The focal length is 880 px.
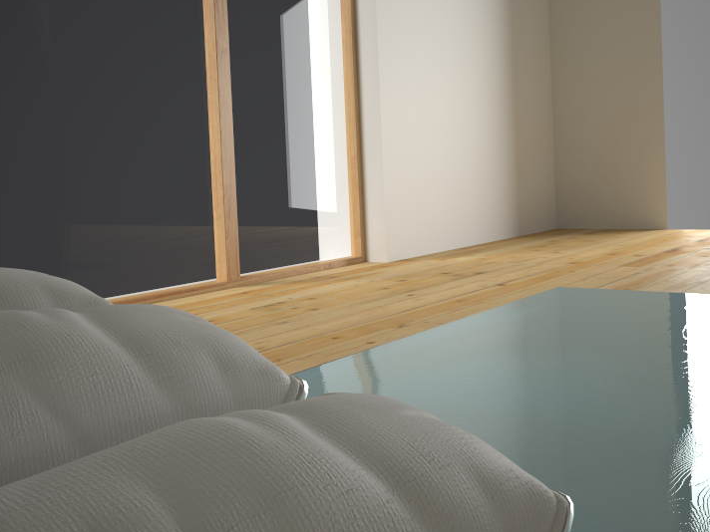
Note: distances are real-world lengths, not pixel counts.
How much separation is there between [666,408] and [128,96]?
2.29 metres

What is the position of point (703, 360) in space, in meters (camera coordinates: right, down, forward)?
(0.81, 0.22, 2.13)

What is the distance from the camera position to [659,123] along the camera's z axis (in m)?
5.66

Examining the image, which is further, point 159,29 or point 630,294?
point 159,29

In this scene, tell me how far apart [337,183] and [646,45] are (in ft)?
8.35

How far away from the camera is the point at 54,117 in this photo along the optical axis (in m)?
3.00

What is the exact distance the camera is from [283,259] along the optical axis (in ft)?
13.2

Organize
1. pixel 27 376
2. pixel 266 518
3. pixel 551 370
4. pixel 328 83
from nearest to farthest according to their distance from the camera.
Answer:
pixel 266 518 → pixel 27 376 → pixel 551 370 → pixel 328 83

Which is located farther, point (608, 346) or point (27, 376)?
point (608, 346)

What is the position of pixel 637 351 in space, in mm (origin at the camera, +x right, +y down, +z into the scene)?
(697, 208, 2244)

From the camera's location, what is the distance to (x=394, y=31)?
14.6ft

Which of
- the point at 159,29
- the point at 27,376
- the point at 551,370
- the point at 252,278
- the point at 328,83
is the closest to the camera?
the point at 27,376

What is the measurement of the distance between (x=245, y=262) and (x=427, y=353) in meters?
1.68

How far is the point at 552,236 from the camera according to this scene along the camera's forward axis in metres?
5.55

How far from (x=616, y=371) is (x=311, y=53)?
257 cm

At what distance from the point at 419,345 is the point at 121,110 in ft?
5.10

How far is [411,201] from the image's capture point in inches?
182

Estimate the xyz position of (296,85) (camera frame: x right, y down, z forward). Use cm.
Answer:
(-27, -84, 407)

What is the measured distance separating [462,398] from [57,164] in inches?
71.7

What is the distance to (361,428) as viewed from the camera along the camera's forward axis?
0.35 metres

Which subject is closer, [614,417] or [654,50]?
[614,417]

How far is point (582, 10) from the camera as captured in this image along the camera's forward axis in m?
5.85

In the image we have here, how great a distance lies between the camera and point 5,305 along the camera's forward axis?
536 millimetres
